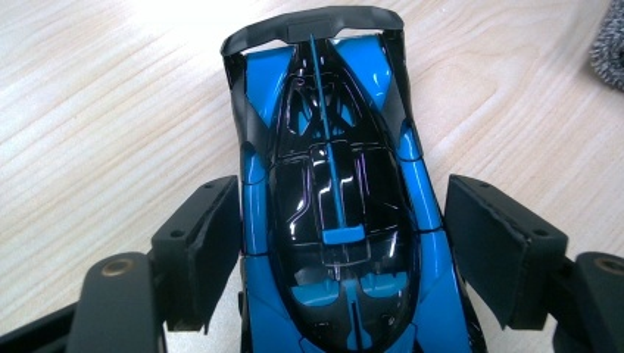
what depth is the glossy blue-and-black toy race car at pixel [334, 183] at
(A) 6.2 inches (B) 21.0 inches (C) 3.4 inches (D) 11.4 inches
(C) 3.4 inches
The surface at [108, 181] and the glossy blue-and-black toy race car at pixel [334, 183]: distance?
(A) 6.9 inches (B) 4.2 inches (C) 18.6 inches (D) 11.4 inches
(B) 4.2 inches
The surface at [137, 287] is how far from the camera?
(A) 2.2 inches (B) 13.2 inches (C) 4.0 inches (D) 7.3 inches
(A) 2.2 inches
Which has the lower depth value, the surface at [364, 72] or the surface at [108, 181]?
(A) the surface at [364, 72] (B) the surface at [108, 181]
(A) the surface at [364, 72]
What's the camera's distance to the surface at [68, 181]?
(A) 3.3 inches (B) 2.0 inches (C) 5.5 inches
(C) 5.5 inches
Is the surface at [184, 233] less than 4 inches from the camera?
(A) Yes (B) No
(A) Yes
